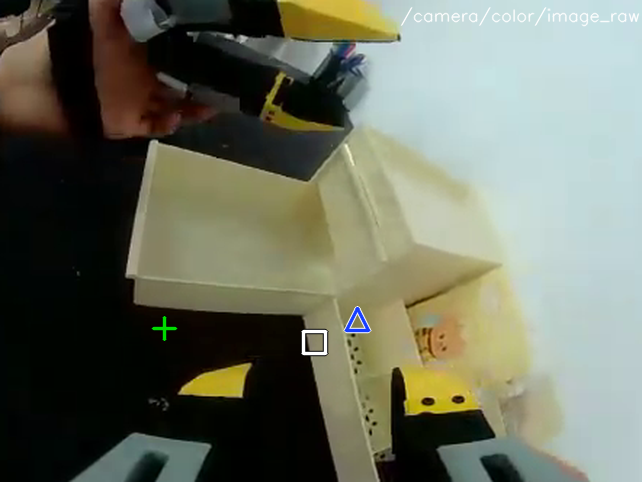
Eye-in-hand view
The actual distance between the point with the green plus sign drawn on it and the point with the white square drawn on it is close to 13.4 centimetres.
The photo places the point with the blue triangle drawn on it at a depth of 31.6 centimetres.
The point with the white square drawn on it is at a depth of 27.6 centimetres.
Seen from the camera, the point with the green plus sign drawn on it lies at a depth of 21.1 centimetres.
